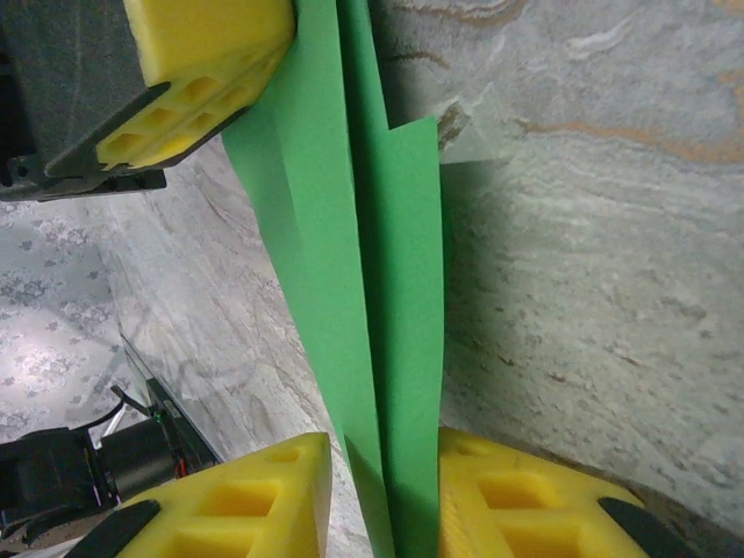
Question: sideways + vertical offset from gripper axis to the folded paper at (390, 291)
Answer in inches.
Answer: 0.1 inches to the right, 1.3 inches up

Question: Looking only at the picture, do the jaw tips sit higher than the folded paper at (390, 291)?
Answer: no

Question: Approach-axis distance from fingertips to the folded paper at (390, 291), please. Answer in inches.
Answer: 0.4 inches

